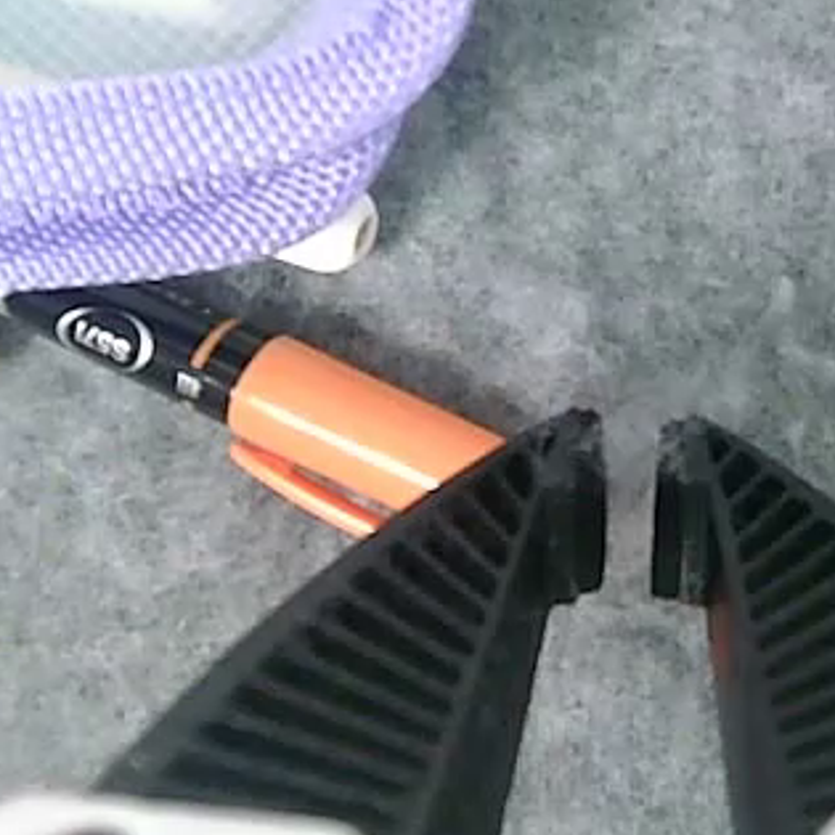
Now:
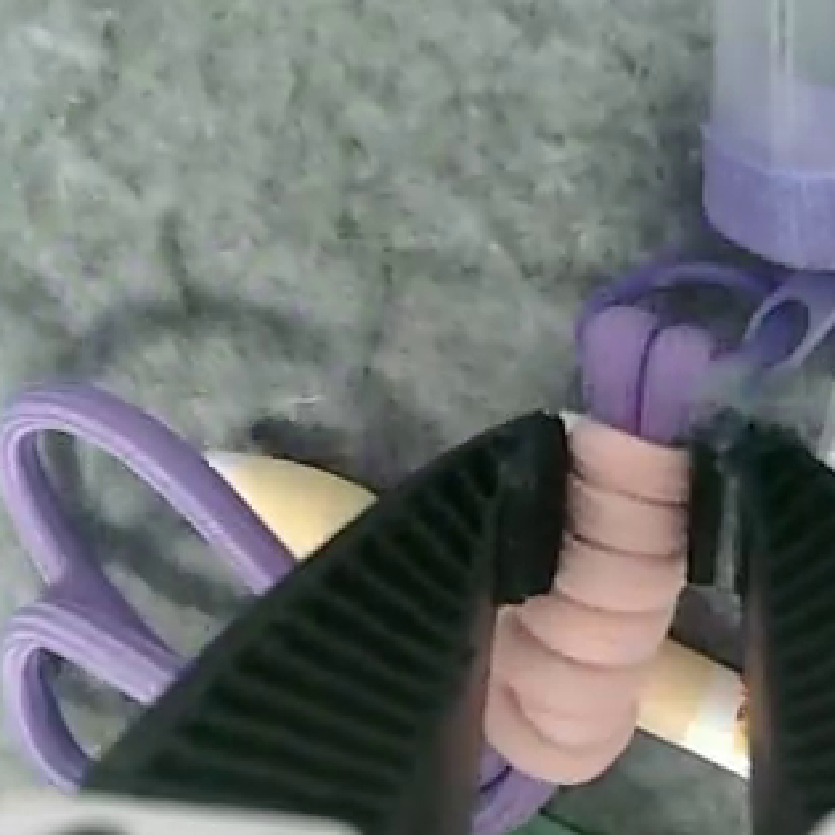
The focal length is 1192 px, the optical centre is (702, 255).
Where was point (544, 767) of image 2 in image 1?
out of view
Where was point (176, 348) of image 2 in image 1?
out of view
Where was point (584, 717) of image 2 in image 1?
out of view
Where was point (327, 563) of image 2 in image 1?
on the gripper
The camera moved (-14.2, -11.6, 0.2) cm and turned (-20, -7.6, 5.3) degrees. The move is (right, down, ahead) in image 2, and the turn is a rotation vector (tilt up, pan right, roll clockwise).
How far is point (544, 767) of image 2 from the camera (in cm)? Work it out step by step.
Match in image 1: out of view, so can't triangulate
Estimated depth ~ 13.2 cm
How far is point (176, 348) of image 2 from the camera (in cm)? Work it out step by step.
Match in image 1: out of view, so can't triangulate
Estimated depth ~ 16.4 cm
